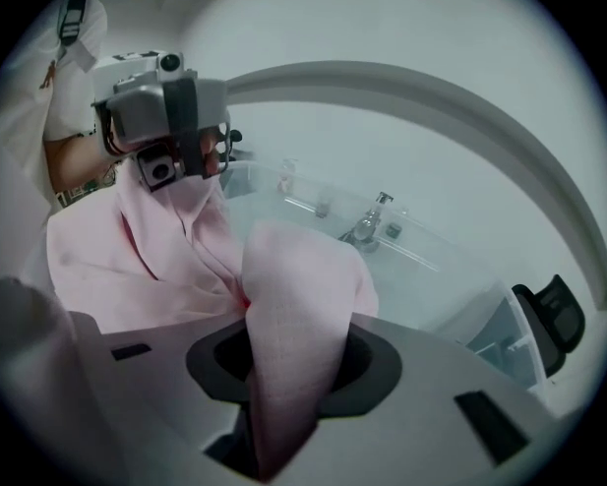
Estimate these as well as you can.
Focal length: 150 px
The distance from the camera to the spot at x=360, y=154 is 60.1 centimetres.
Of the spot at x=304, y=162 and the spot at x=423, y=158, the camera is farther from the spot at x=304, y=162.
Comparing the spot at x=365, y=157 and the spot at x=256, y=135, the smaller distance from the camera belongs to the spot at x=365, y=157.
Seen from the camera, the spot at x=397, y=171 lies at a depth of 54.1 centimetres.
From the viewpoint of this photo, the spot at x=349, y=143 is 60.2 centimetres away.
